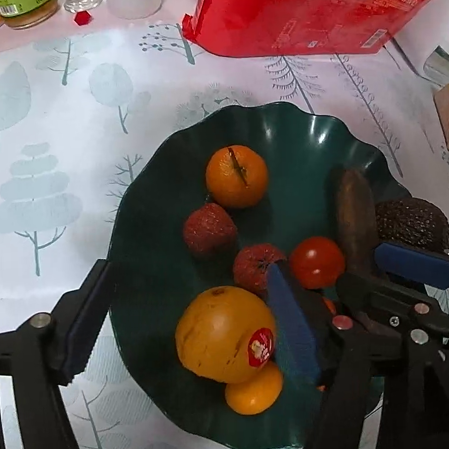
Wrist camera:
Operator: Which one is more distant from the lens: the dark green scalloped plate at (306,150) or the large stickered orange at (236,177)?
A. the large stickered orange
B. the dark green scalloped plate
Robot: B.
Operator: is the large stickered orange at (236,177) over 6 cm wide
A. Yes
B. No
Robot: B.
Operator: Tell me how far it is between the dark green scalloped plate at (306,150) and the large stickered orange at (236,177).
A. 12.5 cm
B. 7.6 cm
C. 20.8 cm
D. 34.5 cm
Robot: B.
